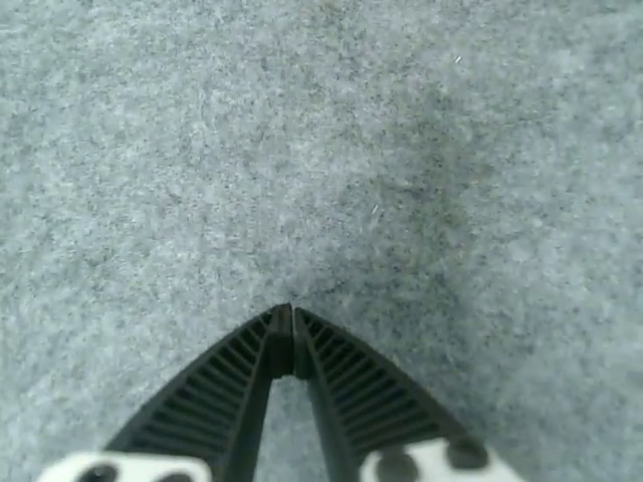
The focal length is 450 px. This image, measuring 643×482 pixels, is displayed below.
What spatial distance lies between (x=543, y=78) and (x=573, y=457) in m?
0.14

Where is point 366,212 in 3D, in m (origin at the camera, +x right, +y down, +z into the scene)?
(0.017, -0.011, 0.164)

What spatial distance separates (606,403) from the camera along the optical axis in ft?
0.47

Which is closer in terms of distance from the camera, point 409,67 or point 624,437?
point 624,437

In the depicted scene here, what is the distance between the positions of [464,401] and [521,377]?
0.02 metres

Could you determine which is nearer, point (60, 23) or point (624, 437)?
point (624, 437)

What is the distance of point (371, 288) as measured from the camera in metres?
0.16

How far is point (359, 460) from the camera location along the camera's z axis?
74mm

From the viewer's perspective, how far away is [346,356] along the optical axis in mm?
106

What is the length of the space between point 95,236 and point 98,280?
0.02 m

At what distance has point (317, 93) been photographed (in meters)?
0.18

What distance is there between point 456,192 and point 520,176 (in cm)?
2.4

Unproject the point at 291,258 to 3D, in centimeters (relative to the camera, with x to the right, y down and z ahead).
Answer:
(-1.0, 0.6, 16.1)

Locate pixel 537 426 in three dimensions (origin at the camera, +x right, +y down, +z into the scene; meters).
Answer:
(0.068, 0.058, 0.143)

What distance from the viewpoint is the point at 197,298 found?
0.16 m

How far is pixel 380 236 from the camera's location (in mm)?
162

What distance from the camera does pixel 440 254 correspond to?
15.9 centimetres

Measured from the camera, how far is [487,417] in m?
0.14

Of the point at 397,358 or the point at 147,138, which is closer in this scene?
the point at 397,358

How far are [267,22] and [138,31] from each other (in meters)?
0.05
